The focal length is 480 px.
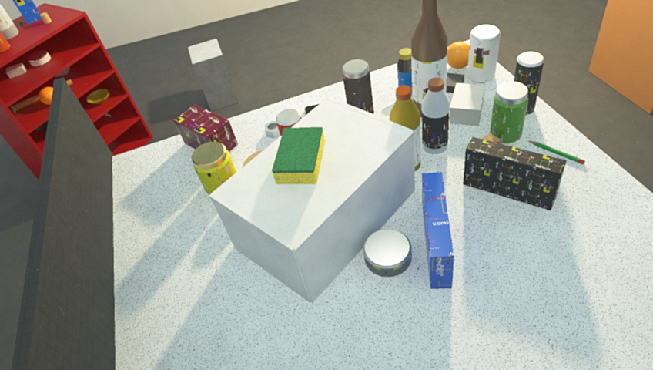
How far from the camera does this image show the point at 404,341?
0.755 meters

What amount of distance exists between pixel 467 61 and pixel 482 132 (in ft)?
0.777

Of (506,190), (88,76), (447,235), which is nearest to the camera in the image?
(447,235)

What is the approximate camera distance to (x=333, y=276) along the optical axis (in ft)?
2.773

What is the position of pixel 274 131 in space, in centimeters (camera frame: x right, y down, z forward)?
(-12.3, -12.7, 113.8)

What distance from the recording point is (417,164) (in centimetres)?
99.7

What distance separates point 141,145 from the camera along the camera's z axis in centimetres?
258.6

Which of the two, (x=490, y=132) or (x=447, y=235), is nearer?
(x=447, y=235)

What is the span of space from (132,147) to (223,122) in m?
1.691

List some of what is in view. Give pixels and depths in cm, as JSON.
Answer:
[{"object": "sponge", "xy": [299, 156], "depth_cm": 80.9}, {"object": "can", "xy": [483, 53], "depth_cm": 111.3}, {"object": "box", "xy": [467, 104], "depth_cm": 105.7}, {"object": "pencil", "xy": [558, 152], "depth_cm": 97.0}]

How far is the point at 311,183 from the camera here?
31.66 inches

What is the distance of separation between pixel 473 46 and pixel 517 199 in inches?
15.99

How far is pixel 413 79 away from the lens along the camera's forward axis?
107.0 centimetres

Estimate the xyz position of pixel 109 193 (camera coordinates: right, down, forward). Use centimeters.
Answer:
(-48.6, 2.0, 107.9)

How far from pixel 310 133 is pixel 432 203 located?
0.242m

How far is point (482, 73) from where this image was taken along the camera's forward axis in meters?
1.152

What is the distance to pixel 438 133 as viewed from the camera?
3.246 ft

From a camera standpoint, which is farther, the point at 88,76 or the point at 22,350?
the point at 88,76
